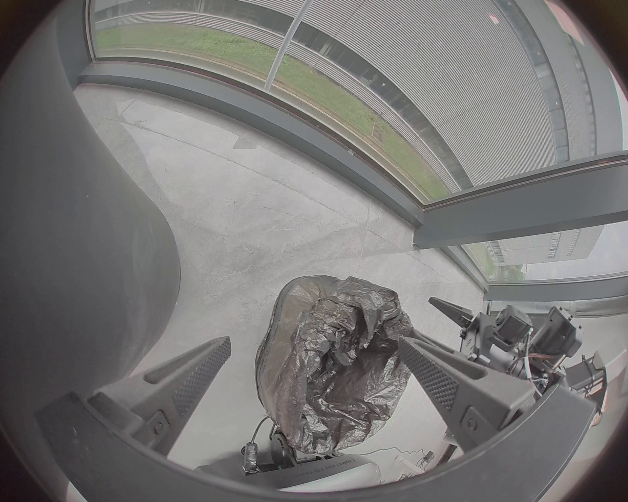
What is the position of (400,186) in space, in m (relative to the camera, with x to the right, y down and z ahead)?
(0.301, -0.227, 0.557)

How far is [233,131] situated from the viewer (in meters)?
0.355

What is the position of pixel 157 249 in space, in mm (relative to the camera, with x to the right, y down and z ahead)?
(-188, -2, 168)

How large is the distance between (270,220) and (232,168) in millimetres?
150

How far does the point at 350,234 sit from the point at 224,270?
33.6cm

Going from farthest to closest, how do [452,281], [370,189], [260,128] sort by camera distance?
[452,281] → [370,189] → [260,128]

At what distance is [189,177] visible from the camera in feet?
1.008

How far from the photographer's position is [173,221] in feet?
0.952

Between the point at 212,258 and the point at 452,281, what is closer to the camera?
the point at 212,258

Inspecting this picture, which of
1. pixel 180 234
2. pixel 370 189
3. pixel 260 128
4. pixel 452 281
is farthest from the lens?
pixel 452 281

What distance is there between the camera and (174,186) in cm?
29.2

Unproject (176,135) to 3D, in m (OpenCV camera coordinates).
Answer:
(-0.311, -0.266, 0.291)

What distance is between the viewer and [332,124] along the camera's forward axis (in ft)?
1.394

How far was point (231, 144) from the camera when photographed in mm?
353

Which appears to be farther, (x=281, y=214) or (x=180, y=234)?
(x=281, y=214)

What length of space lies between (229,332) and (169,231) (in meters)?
0.230

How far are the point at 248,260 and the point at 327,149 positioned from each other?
0.346 meters

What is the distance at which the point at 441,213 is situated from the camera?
0.548 metres

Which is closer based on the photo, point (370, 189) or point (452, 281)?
point (370, 189)

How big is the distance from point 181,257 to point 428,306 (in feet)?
2.898

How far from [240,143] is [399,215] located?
561 mm

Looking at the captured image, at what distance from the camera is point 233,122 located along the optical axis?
1.166ft

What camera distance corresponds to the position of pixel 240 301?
343 millimetres
